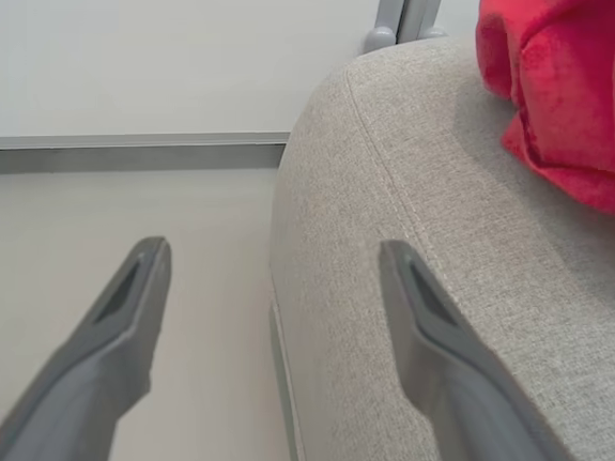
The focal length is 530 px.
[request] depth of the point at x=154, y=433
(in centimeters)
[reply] The camera is 51.5cm from the point at x=154, y=433.
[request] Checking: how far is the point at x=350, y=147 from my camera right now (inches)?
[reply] Roughly 13.7in from the viewpoint.
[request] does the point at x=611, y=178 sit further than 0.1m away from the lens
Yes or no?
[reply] Yes
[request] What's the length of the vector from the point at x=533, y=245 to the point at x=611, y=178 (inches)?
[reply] The distance is about 1.8in.
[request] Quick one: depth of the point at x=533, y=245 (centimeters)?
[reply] 25.3cm, roughly.
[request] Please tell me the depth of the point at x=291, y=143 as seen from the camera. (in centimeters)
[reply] Roughly 44.9cm.
